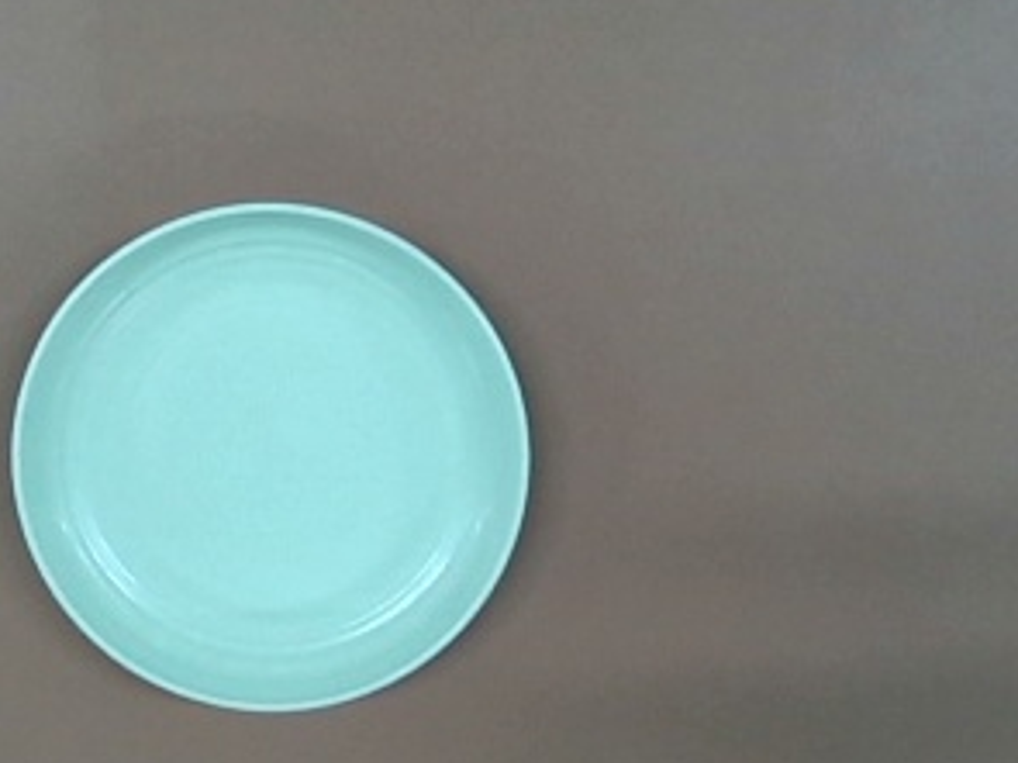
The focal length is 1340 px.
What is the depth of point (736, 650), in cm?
54.9
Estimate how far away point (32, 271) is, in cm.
52.2
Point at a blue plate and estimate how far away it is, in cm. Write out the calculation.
Position in the image: (270, 419)
Opposite edges: (15, 457), (526, 457)
Size in the image = 526 - 15 = 511 px
True size ~ 19.6 cm
Depth = focal length * true size / size in the image = 1340 * 19.6 / 511 = 51.4 cm
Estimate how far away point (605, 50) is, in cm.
50.7
